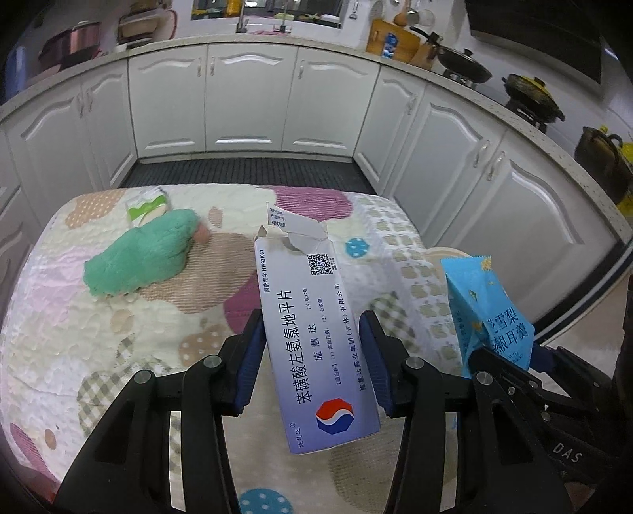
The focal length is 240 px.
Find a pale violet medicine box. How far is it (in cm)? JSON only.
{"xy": [312, 336], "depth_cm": 11.0}
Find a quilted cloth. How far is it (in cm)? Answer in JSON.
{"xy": [118, 316], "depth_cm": 17.2}
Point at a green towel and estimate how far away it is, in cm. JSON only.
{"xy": [143, 253], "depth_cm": 17.5}
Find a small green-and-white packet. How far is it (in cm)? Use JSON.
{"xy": [146, 206], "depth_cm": 24.0}
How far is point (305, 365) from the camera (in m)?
0.10
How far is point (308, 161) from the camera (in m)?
1.45
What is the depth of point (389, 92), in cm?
99.2
